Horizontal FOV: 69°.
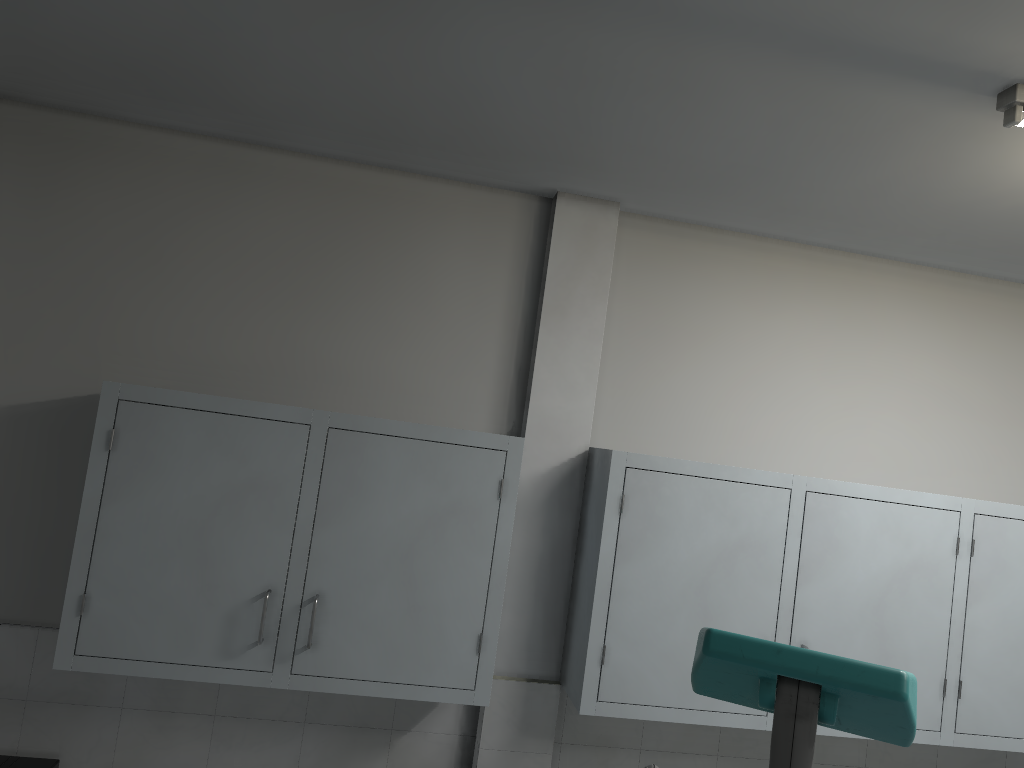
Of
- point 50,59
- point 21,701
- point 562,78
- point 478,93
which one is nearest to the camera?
point 562,78

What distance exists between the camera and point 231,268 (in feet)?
7.180

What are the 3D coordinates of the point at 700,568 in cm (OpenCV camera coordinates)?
(51.3, 50.2, 202.9)

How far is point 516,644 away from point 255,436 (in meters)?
0.957

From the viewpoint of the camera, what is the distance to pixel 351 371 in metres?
2.223

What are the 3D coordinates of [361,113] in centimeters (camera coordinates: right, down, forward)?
(-38.1, -68.4, 188.6)

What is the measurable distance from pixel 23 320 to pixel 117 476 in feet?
2.088

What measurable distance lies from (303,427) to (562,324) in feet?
2.685

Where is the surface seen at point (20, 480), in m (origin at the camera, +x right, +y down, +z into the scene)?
(-1.369, 0.269, 2.077)

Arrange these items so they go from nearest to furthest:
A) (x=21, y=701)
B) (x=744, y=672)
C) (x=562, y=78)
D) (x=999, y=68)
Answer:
(x=744, y=672), (x=999, y=68), (x=562, y=78), (x=21, y=701)

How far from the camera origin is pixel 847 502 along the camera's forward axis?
2.101 meters

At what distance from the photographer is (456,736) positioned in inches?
86.85

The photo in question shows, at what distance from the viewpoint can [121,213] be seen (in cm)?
215.2

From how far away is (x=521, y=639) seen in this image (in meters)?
2.178

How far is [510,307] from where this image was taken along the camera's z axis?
2302 millimetres

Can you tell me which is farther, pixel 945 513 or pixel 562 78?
pixel 945 513

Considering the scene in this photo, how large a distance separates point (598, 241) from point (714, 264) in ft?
1.359

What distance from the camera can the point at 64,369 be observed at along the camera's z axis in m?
2.108

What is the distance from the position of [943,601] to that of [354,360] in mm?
1838

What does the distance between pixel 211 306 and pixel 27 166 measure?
25.19 inches

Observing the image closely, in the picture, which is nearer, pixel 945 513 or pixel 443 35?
pixel 443 35

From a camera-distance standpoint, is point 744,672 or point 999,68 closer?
point 744,672

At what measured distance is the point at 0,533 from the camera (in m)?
2.063
